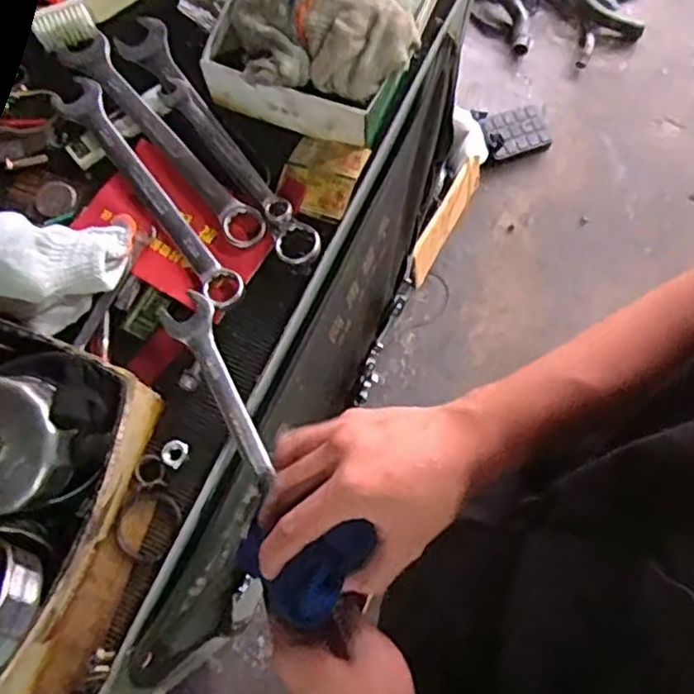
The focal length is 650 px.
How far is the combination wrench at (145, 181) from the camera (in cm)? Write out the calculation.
Edges: (75, 80), (243, 291)
Physical size parallel to the image plane ≈ 21.0 cm
Apparent size = √((243 - 75)² + (291 - 80)²) = 270 px
Depth = focal length × physical size / apparent size = 650 × 21.0 / 270 = 50.6 cm
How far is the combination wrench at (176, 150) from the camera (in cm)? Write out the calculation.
Edges: (83, 48), (260, 239)
Physical size parallel to the image plane ≈ 20.8 cm
Apparent size = √((260 - 83)² + (239 - 48)²) = 260 px
Depth = focal length × physical size / apparent size = 650 × 20.8 / 260 = 52.0 cm
